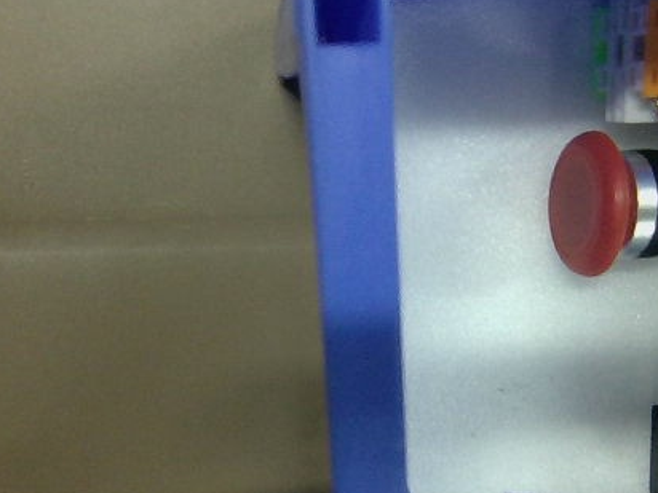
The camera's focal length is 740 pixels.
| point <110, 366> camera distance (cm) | 24 |
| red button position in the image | <591, 205> |
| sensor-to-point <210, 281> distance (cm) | 24 |
